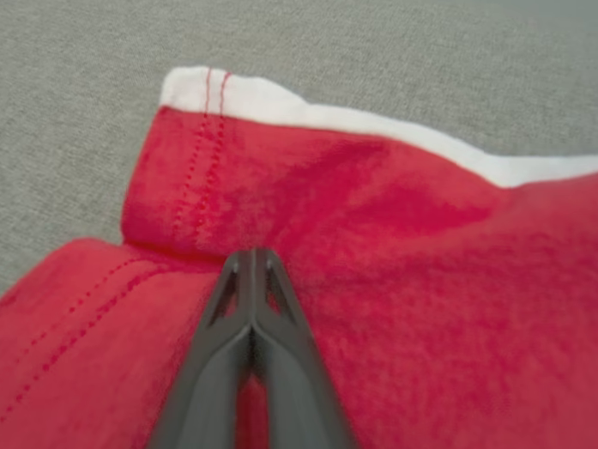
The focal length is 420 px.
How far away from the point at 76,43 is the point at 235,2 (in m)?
0.083

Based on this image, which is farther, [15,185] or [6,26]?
[6,26]

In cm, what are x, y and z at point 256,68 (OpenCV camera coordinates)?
(-1.7, -6.4, 17.2)

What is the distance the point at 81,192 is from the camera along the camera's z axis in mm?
128

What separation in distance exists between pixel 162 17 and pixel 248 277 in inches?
6.60

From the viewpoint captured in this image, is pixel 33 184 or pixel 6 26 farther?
pixel 6 26

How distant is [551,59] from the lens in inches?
7.70

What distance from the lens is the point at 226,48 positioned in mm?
184

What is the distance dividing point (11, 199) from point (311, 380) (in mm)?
115

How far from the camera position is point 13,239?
0.381ft

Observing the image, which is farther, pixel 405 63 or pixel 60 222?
pixel 405 63

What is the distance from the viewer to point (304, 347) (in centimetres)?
7.4

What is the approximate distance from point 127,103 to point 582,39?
0.210m

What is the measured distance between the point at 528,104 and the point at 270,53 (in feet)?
0.334

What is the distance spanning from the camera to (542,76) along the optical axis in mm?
185

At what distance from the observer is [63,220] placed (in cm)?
12.1

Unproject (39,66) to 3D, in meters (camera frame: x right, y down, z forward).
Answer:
(-0.113, -0.069, 0.170)

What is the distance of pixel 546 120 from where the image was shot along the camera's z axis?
0.164 meters

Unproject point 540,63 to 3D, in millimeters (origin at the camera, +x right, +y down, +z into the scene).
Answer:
(101, -67, 192)

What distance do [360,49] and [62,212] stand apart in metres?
0.140

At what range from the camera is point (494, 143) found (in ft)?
0.505
